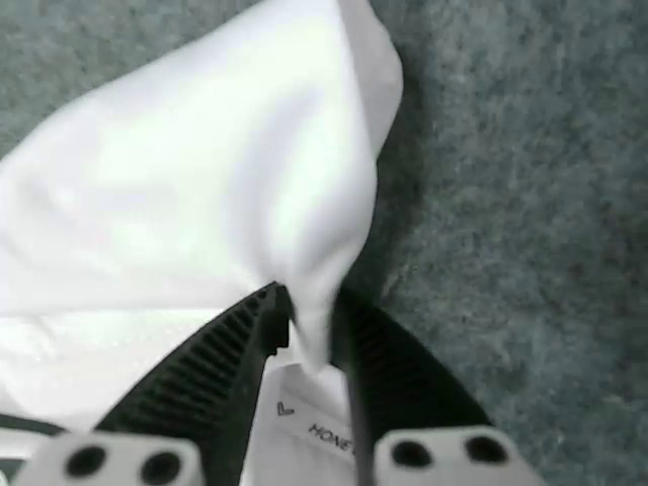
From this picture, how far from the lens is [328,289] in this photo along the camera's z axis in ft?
0.399

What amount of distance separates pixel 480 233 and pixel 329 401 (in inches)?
2.46

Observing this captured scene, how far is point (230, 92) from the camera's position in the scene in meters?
0.112

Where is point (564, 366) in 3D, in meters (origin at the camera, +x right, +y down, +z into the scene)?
(0.066, 0.035, 0.124)

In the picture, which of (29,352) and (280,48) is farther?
(29,352)

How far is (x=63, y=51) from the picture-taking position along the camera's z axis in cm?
12.2

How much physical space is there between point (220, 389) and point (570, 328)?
90mm

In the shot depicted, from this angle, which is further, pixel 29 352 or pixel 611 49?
pixel 29 352

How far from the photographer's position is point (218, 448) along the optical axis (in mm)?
80

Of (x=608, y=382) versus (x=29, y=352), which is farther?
(x=29, y=352)

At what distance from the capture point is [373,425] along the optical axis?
83 mm

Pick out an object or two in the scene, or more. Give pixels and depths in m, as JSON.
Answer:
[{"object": "white shirt", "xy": [203, 172], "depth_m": 0.118}]

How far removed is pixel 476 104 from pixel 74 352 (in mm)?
134

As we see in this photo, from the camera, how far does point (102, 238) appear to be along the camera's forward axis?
0.127 meters

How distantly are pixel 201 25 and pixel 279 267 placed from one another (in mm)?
63

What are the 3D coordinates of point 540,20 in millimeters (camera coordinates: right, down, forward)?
(48, -47, 100)

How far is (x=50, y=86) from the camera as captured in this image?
126mm

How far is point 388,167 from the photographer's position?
0.114 m
